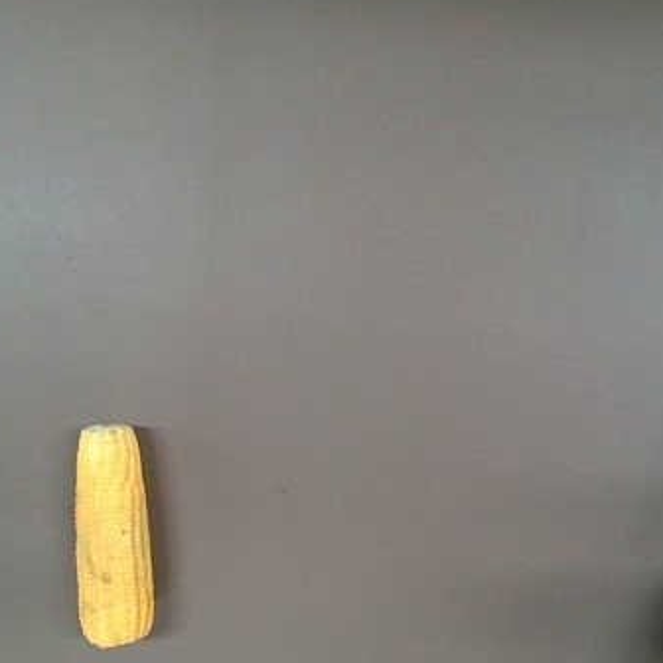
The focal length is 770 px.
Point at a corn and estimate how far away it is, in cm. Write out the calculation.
Pixel: (113, 517)
Opposite edges: (110, 426), (117, 643)
Apparent span = sqrt((117 - 110)^2 + (643 - 426)^2) = 217 px
True span ≈ 15.1 cm
Distance = focal length * true span / apparent span = 770 * 15.1 / 217 = 53.6 cm
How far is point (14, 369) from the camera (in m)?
0.546
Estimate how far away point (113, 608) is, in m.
0.522
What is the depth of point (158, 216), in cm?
52.9
